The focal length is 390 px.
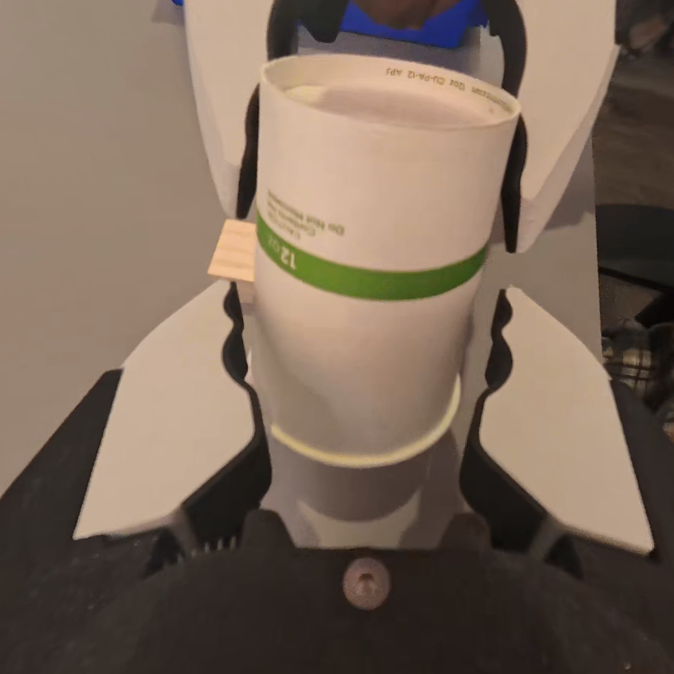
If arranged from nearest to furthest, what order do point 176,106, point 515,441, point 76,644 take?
1. point 76,644
2. point 515,441
3. point 176,106

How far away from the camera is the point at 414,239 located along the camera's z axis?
8.6 cm

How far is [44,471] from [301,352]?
5.9 centimetres

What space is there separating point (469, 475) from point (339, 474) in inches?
6.83

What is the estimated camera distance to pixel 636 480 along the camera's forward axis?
6.4cm

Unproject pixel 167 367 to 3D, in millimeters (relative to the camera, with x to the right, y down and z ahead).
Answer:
(-37, 6, 91)

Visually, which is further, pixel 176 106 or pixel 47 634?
pixel 176 106

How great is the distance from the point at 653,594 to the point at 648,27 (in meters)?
0.267

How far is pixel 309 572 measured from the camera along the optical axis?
2.07 inches

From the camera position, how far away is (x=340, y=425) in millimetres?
124

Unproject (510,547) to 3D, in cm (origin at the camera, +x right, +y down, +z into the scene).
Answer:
(3.1, 3.8, 7.1)

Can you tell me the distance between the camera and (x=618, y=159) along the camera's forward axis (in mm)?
1217

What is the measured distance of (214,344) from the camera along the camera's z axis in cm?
9.7

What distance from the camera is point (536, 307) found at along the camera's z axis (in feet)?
0.346

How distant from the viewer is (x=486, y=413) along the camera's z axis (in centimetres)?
7.6

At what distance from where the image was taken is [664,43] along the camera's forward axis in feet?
0.656

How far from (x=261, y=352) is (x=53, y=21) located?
41.5 cm

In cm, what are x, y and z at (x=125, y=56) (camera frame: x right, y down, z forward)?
(-17.6, -23.8, 33.5)

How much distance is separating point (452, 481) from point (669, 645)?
0.652ft

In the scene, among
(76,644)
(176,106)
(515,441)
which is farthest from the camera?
(176,106)

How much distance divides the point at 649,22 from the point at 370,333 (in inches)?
9.38
